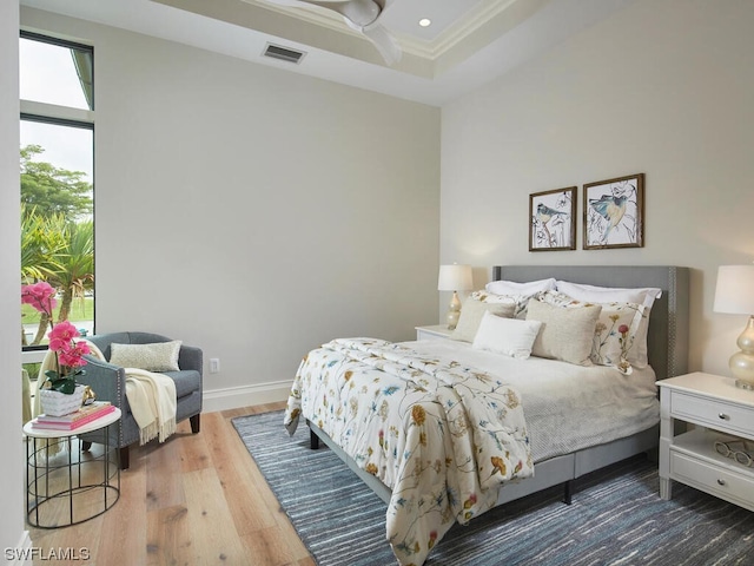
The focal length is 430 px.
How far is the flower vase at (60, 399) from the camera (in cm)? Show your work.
Endpoints: (40, 404), (83, 399)
Real span ≈ 21.6 cm
Span in pixels = sqrt((83 - 40)^2 + (404 - 399)^2) = 43 px
Depth = focal length * real span / span in pixels = 430 * 21.6 / 43 = 216.0 cm
